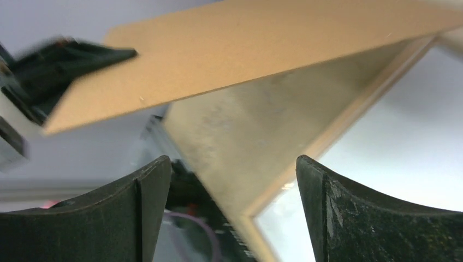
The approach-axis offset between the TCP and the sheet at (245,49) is 139 mm.
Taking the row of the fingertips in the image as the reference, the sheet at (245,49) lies above it.
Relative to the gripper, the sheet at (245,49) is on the right.
